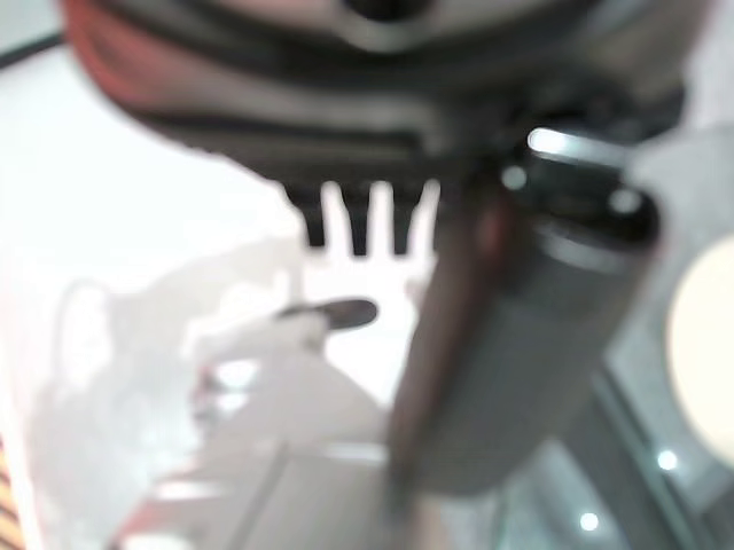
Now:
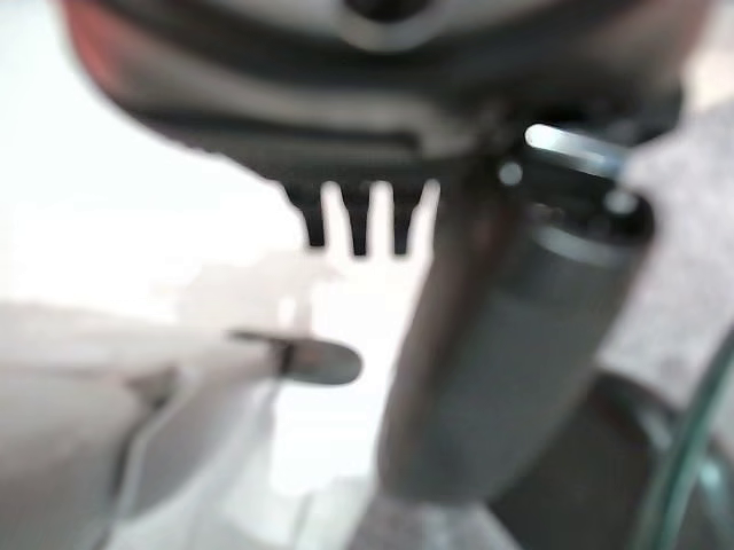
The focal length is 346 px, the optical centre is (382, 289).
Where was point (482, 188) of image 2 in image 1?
on the gripper
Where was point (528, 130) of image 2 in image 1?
on the gripper
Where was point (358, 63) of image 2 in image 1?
on the gripper
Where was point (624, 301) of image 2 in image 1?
on the gripper
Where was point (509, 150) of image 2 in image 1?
on the gripper
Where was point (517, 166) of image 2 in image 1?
on the gripper
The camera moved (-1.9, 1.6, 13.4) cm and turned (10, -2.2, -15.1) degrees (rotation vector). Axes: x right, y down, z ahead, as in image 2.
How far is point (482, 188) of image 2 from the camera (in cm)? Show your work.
Same point in image 1: it moves with the camera, so can't triangulate
Depth by eye: about 5.6 cm
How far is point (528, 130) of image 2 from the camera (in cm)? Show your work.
Same point in image 1: it moves with the camera, so can't triangulate
Depth by eye: about 4.6 cm
